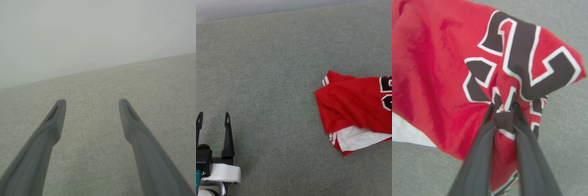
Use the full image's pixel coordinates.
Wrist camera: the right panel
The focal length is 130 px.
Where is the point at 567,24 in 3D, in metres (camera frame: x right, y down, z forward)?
(0.120, -0.115, 0.193)

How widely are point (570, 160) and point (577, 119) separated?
0.054m

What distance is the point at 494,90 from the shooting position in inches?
3.58

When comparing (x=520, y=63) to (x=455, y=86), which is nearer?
(x=520, y=63)

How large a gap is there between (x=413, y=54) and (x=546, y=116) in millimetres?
158

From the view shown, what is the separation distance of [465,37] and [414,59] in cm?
4.7

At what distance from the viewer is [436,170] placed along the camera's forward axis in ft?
0.518

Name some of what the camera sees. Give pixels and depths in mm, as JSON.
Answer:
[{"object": "garment", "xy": [438, 76], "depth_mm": 119}]

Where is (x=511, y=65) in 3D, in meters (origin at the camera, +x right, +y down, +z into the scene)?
(0.013, -0.019, 0.078)

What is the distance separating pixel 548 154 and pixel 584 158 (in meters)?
0.051

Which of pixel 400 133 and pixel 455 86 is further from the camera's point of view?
pixel 400 133

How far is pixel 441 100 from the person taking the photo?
0.119 m

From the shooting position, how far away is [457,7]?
0.112 metres

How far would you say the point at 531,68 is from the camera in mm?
78

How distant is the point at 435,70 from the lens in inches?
4.71

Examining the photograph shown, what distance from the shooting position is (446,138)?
0.116 m

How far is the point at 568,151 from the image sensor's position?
0.163 meters

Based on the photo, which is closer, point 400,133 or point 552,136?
point 400,133
